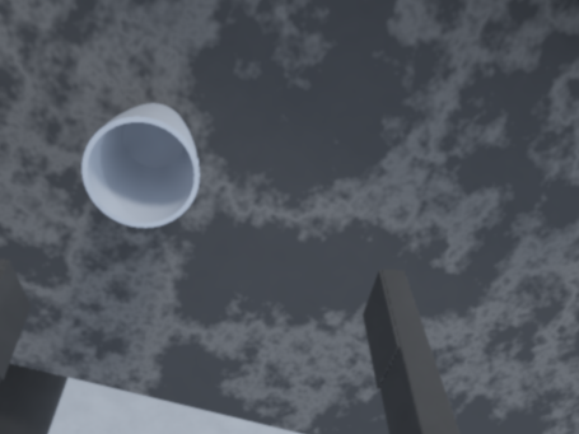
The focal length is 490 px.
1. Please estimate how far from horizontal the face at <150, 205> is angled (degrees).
85
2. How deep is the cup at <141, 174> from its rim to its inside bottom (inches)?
2.8
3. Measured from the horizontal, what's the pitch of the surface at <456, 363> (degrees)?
0
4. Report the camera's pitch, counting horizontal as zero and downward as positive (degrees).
65
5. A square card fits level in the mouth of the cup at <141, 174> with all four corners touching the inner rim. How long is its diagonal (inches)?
2.0
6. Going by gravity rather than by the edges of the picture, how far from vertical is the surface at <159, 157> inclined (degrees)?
90
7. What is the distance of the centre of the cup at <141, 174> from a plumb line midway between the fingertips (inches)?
1.1
